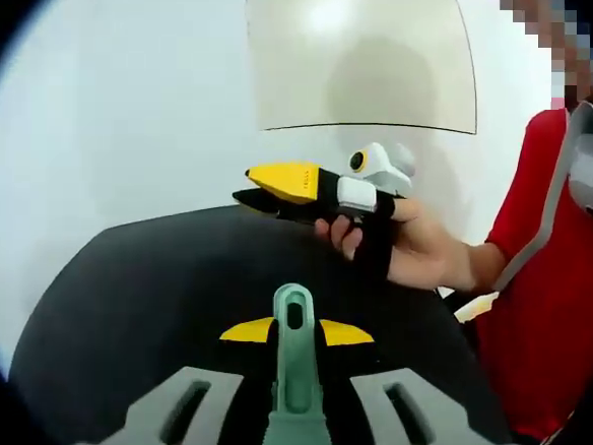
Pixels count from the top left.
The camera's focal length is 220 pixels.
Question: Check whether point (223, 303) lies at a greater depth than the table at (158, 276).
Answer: No

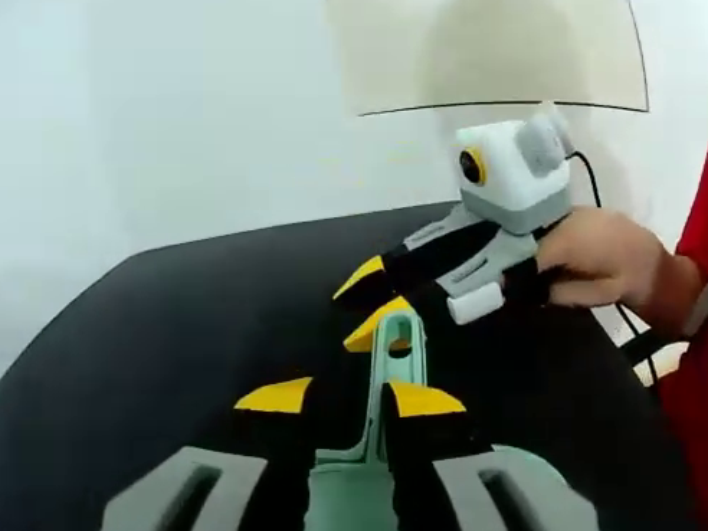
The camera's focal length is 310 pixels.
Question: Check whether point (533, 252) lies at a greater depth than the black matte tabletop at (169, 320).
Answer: No

